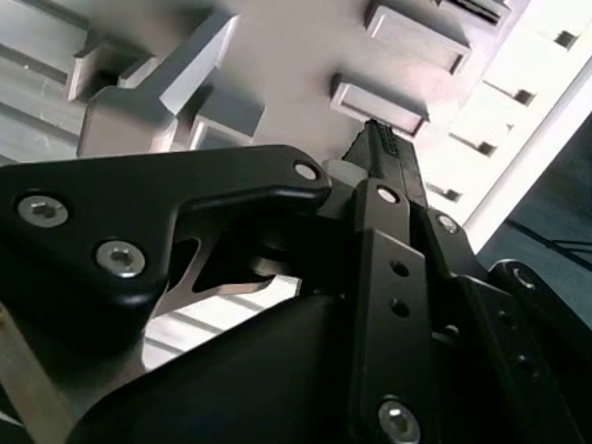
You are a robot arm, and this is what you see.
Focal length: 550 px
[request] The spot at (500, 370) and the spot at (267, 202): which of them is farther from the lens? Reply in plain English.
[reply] Out of the spot at (500, 370) and the spot at (267, 202), the one further from the camera is the spot at (267, 202).
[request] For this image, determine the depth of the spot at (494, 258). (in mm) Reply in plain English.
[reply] The spot at (494, 258) sits 1386 mm from the camera.
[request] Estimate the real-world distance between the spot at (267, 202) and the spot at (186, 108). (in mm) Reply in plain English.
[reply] The estimated distance from the spot at (186, 108) to the spot at (267, 202) is 247 mm.
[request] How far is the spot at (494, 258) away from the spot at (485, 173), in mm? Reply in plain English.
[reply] As the crow flies, the spot at (494, 258) to the spot at (485, 173) is 1118 mm.
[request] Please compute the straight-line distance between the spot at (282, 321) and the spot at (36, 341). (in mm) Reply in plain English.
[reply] The vector from the spot at (282, 321) to the spot at (36, 341) has a length of 33 mm.
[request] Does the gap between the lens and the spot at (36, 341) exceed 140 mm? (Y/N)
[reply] N
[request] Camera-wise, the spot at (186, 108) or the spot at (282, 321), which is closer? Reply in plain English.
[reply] The spot at (186, 108) and the spot at (282, 321) differ in depth, and the closer of them is the spot at (282, 321).
